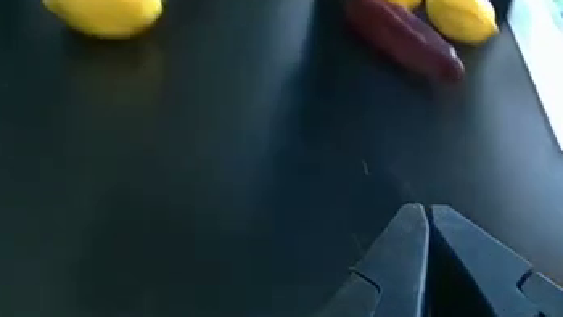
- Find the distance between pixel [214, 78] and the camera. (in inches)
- Somewhere near 14.8 in.
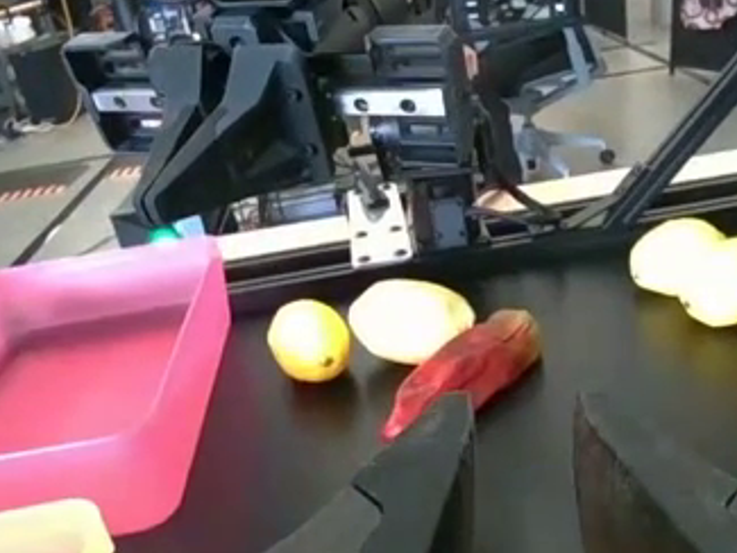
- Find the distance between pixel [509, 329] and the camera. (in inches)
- Somewhere near 17.6 in.
